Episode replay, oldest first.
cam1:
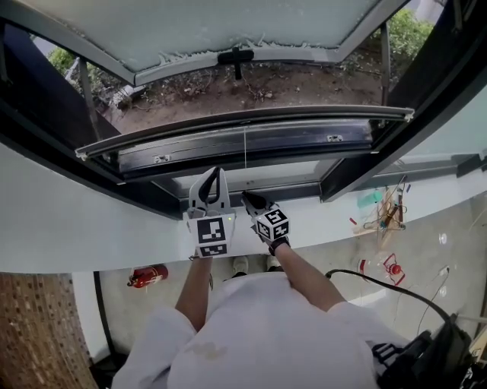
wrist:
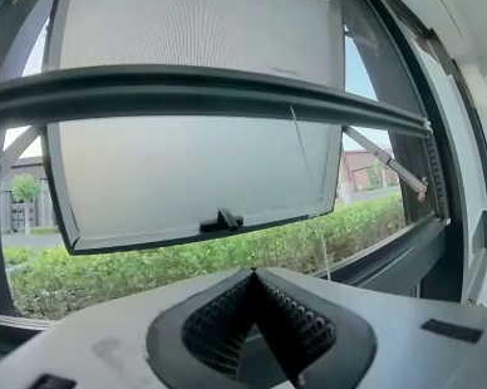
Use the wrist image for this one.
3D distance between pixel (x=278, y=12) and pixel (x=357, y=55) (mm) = 283
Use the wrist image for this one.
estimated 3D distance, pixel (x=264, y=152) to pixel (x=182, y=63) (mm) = 310
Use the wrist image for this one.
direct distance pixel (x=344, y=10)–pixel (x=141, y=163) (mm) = 763
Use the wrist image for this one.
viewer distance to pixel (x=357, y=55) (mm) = 450
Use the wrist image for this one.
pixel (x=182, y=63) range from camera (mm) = 367
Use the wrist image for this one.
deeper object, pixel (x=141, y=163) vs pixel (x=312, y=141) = pixel (x=312, y=141)
